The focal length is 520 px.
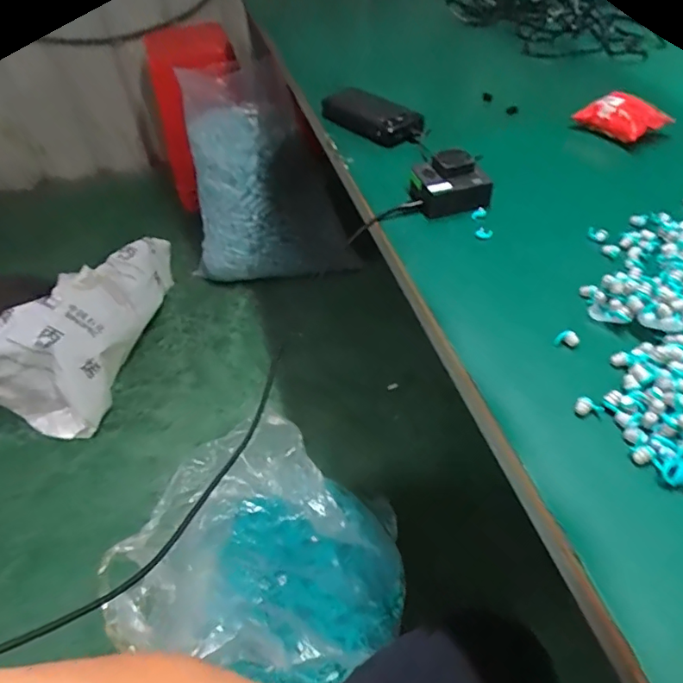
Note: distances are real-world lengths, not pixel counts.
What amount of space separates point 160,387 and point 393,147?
96.6 centimetres

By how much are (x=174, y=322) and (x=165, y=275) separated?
166 mm

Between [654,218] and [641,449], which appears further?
[654,218]

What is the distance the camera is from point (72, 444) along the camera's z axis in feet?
4.079

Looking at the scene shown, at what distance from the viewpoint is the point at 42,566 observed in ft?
3.813

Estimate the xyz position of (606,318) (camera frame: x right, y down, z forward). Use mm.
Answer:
(242, -21, 473)

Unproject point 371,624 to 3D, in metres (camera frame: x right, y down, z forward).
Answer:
(0.046, 0.441, 0.808)

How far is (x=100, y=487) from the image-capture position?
3.936 feet

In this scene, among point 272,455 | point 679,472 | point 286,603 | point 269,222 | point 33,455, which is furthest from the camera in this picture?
point 269,222

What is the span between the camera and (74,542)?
3.864ft

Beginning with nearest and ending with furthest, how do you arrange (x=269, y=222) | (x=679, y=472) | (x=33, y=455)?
(x=679, y=472) < (x=33, y=455) < (x=269, y=222)

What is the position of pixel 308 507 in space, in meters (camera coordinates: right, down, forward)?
(-0.043, 0.213, 0.666)

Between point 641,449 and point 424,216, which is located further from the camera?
point 424,216

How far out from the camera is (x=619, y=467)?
1.253 feet

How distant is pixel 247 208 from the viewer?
4.452 feet

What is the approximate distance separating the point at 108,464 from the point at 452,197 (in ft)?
3.424

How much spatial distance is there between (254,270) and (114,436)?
59.6 centimetres

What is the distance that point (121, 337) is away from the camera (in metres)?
1.354

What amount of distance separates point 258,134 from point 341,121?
0.663m

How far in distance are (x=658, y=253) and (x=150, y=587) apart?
74.9 centimetres

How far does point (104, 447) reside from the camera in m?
1.262

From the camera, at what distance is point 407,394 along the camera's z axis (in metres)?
1.309

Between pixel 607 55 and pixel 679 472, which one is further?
pixel 607 55
